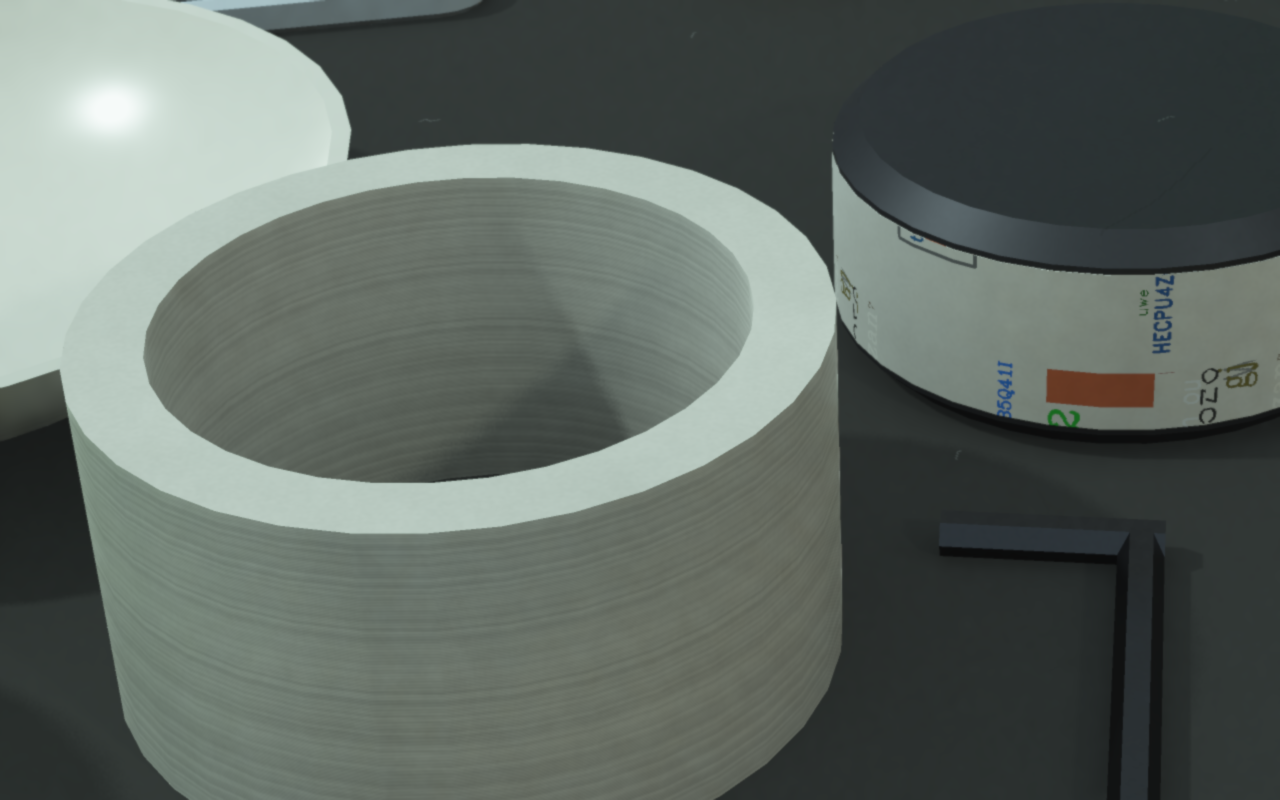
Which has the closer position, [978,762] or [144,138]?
[978,762]

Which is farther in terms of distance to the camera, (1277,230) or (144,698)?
(1277,230)

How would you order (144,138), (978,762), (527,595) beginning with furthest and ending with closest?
1. (144,138)
2. (978,762)
3. (527,595)

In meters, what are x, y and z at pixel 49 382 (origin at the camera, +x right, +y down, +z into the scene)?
(-0.081, -0.002, 0.390)

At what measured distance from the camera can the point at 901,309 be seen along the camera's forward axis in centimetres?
41.4

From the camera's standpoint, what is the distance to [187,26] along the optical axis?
489 mm

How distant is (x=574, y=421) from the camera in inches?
15.97

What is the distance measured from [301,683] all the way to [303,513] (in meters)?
0.022

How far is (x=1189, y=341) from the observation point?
1.303 ft

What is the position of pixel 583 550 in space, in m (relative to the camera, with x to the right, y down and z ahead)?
(-0.006, 0.017, 0.319)

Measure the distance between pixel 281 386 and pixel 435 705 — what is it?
79 millimetres

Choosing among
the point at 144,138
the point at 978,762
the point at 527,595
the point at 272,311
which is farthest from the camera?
the point at 144,138

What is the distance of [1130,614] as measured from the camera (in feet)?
1.201

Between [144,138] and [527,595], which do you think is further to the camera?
[144,138]

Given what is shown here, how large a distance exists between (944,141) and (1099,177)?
25 millimetres

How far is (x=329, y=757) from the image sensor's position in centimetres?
33.4

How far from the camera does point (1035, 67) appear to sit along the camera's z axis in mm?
438

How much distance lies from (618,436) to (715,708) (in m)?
0.071

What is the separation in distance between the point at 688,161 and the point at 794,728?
0.530 feet

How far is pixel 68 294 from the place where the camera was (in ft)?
1.502

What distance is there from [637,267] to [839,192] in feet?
0.164

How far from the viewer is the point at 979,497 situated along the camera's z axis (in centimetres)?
40.1

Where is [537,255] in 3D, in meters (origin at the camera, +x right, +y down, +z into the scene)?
(-0.014, -0.020, 0.393)
